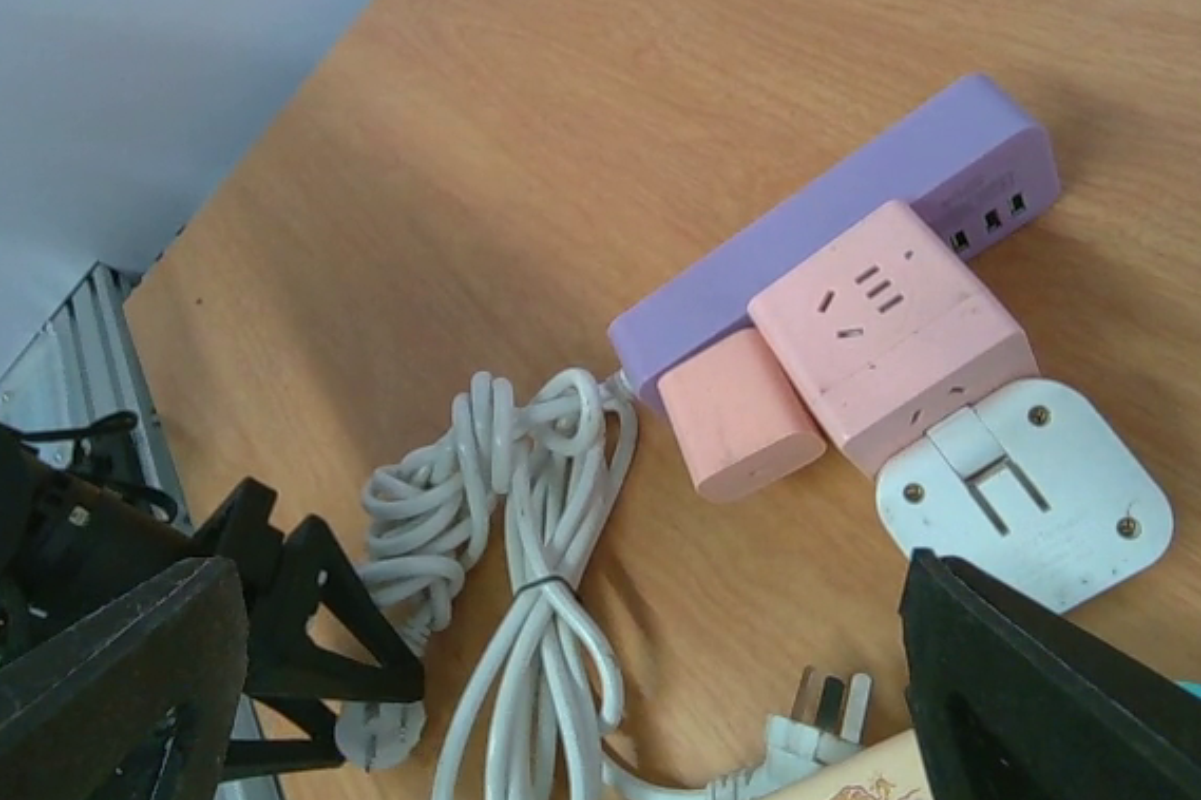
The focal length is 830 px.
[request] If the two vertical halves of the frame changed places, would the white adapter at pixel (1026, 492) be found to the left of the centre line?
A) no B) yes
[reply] B)
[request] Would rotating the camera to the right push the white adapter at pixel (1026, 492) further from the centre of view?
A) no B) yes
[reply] A)
